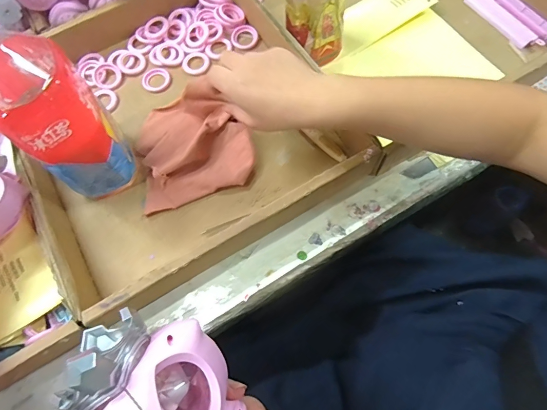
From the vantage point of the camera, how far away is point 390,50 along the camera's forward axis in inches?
19.43

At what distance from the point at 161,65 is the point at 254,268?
310 millimetres

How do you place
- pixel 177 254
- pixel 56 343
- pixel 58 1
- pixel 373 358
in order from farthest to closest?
pixel 58 1
pixel 373 358
pixel 177 254
pixel 56 343

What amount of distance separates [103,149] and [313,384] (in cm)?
36.4

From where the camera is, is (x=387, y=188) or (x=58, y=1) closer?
(x=387, y=188)

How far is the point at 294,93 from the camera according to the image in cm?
33.7

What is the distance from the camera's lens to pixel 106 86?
493 mm

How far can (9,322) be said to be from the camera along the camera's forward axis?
1.146ft

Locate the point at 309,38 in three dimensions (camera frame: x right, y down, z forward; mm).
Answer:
(44, -204, 446)

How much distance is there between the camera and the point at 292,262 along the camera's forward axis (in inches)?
15.97

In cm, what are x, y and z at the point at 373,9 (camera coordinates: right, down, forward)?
(14.3, -27.9, 52.0)

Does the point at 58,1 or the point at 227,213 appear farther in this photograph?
the point at 58,1

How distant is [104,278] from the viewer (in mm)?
400

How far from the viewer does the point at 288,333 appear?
50.4cm

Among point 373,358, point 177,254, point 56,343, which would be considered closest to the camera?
point 56,343

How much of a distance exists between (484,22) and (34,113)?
0.57m

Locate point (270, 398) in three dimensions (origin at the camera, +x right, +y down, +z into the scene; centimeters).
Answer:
(-0.3, 22.2, 41.8)

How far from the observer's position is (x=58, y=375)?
37.4cm

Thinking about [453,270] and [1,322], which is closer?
[1,322]

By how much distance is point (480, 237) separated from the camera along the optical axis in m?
1.10

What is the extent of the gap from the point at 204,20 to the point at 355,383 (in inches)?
20.67

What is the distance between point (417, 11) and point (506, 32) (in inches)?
4.90
